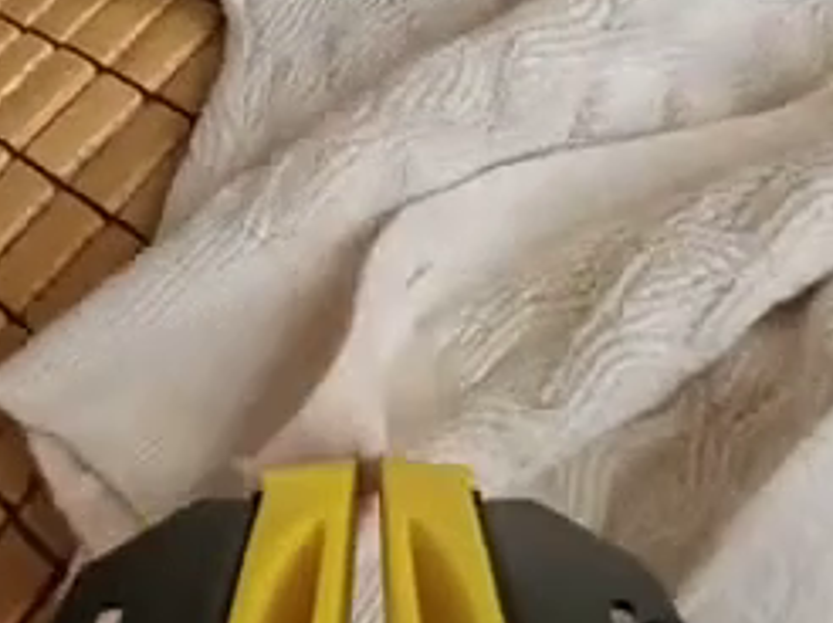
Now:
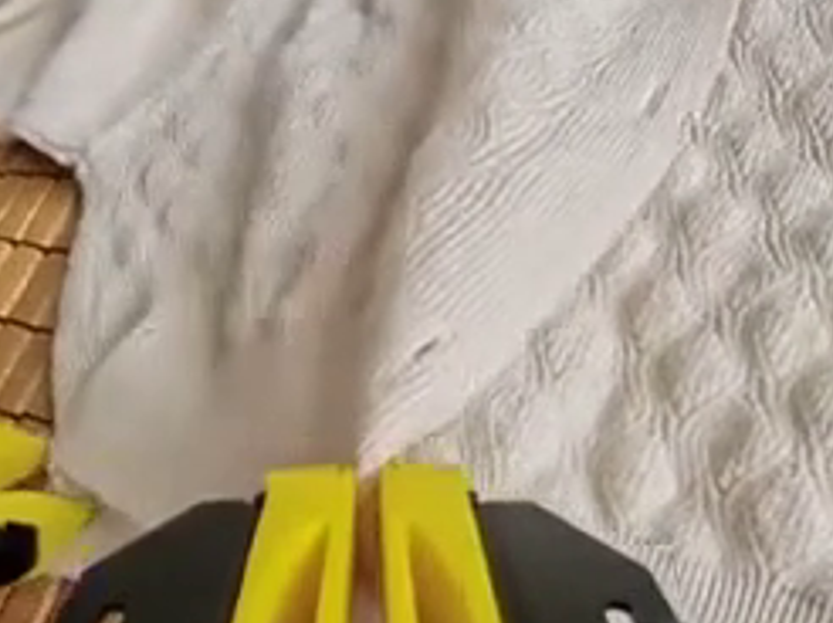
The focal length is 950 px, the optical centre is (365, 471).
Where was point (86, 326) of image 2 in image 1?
[197, 234]
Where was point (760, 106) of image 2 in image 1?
out of view
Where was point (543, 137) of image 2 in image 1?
out of view
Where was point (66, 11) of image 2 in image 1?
out of view
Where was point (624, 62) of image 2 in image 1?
out of view
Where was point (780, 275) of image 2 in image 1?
out of view
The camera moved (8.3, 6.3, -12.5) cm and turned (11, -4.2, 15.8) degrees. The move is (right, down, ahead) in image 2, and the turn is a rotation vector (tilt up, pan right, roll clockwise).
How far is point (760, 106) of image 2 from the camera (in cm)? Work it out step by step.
Match in image 1: out of view, so can't triangulate
Depth by eye ≈ 29.0 cm
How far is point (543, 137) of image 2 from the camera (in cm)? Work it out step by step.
Match in image 1: out of view, so can't triangulate
Depth by eye ≈ 32.1 cm
